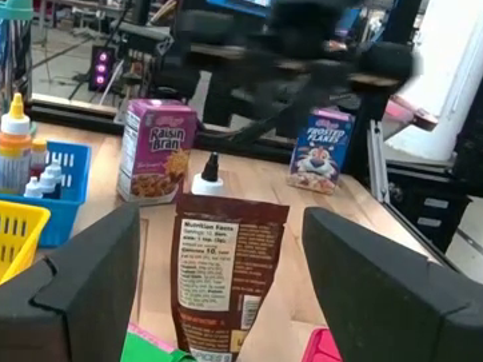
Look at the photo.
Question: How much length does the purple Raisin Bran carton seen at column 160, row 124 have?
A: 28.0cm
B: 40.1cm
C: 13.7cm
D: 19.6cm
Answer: C: 13.7cm

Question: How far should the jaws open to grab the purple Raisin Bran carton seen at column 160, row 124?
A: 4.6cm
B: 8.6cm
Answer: B: 8.6cm

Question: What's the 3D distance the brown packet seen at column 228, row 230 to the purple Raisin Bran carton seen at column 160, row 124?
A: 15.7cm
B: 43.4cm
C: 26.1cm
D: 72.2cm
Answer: C: 26.1cm

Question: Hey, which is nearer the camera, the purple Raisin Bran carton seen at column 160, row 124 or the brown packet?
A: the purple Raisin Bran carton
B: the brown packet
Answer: B: the brown packet

